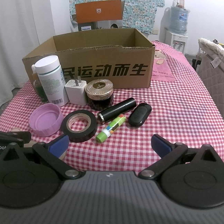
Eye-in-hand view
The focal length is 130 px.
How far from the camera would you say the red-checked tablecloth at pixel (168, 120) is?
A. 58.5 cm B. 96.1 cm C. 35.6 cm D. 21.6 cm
D
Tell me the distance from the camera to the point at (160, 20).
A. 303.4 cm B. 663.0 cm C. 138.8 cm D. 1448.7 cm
C
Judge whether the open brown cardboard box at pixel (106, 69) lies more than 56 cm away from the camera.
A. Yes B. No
B
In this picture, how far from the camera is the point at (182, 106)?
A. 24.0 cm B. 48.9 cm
A
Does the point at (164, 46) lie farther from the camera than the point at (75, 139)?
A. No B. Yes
B
